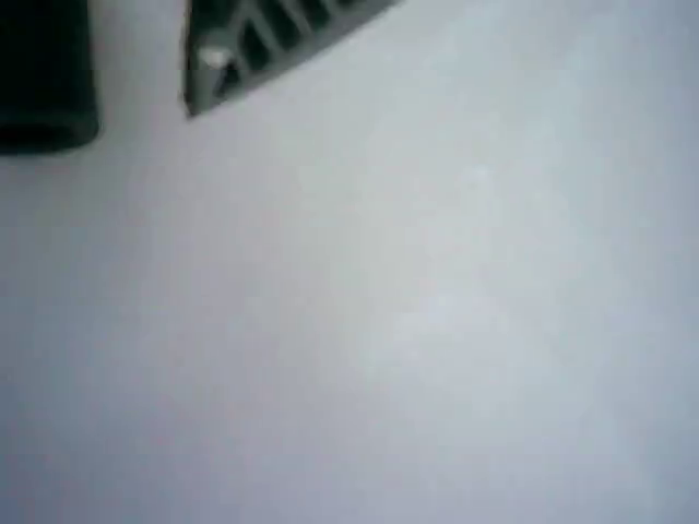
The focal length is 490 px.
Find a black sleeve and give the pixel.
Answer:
(44, 76)

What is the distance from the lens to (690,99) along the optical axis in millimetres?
162
